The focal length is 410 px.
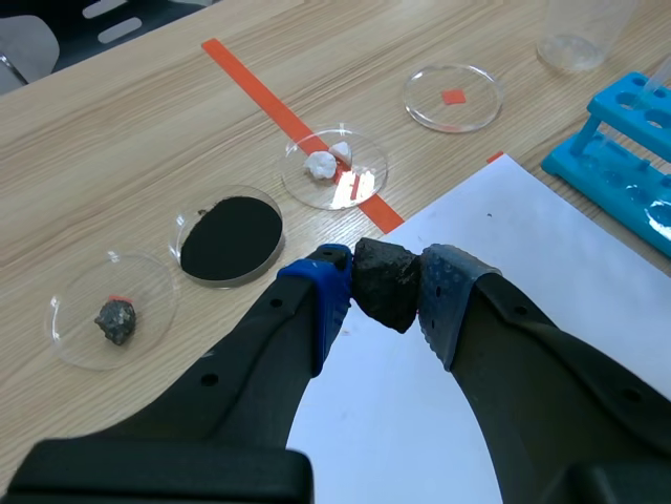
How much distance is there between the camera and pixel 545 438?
84 mm

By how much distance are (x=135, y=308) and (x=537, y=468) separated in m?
0.284

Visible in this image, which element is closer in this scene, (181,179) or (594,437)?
(594,437)

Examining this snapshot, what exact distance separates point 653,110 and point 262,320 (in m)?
0.310

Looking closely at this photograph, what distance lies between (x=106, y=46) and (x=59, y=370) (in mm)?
960

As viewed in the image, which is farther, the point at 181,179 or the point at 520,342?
the point at 181,179

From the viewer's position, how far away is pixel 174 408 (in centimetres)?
7.1

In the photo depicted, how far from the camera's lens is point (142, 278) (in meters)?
0.309

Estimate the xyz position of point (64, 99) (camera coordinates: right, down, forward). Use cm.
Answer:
(-28.2, -16.4, 41.7)

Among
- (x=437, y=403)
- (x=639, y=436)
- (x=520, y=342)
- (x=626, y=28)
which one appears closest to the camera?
(x=639, y=436)

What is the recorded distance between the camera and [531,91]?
39.3cm

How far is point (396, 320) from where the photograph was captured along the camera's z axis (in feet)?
0.505

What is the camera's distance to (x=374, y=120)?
0.382 m

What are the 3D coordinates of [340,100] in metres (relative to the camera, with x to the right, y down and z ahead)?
(0.000, -0.154, 0.397)

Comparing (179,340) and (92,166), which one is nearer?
(179,340)

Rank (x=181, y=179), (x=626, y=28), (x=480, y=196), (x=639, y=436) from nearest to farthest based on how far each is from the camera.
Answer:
(x=639, y=436) < (x=480, y=196) < (x=181, y=179) < (x=626, y=28)

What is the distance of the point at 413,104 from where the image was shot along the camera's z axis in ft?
1.274

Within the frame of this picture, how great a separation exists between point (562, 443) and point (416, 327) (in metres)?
0.202

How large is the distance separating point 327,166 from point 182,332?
0.170m

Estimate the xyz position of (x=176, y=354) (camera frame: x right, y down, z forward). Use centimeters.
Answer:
(-11.1, 6.4, 27.9)

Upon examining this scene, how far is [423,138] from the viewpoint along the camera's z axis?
368 millimetres

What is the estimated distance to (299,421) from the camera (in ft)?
0.833

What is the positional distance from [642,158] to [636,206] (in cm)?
7.2
